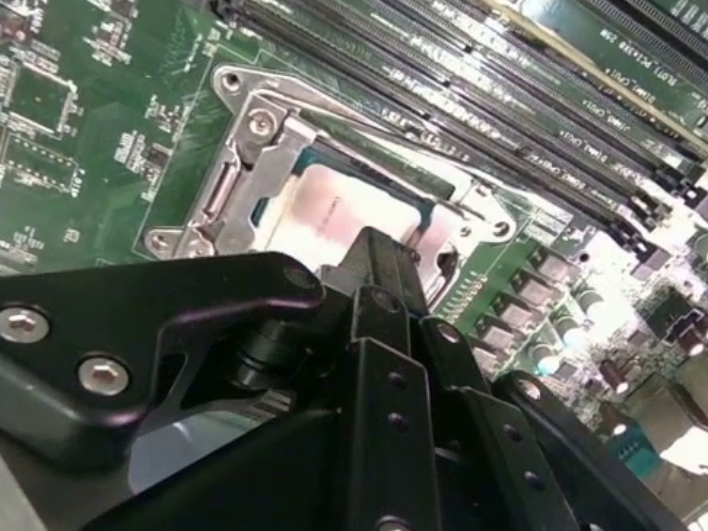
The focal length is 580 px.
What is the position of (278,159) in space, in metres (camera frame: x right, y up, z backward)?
(-0.022, 0.031, -0.169)

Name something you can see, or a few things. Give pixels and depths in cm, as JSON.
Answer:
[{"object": "cpu", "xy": [329, 212], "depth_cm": 17.6}]

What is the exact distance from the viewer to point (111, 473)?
7.0 centimetres

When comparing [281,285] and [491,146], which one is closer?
[281,285]

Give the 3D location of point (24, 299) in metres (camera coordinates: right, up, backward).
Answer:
(-0.043, -0.004, -0.074)

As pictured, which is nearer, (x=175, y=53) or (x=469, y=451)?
(x=469, y=451)

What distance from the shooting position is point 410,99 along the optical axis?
0.17 metres

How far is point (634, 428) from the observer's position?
23.6 cm

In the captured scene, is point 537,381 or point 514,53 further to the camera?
point 514,53

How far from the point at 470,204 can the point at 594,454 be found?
0.313 feet

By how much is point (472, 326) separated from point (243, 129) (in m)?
0.11

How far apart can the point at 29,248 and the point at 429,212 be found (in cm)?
13.0

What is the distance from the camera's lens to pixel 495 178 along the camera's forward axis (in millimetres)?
182

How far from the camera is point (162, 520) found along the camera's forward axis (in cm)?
6.0

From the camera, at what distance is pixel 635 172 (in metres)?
0.18

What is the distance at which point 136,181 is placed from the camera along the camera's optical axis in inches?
6.96

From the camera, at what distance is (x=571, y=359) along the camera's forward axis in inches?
8.66

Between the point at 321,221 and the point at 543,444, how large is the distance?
0.312 ft
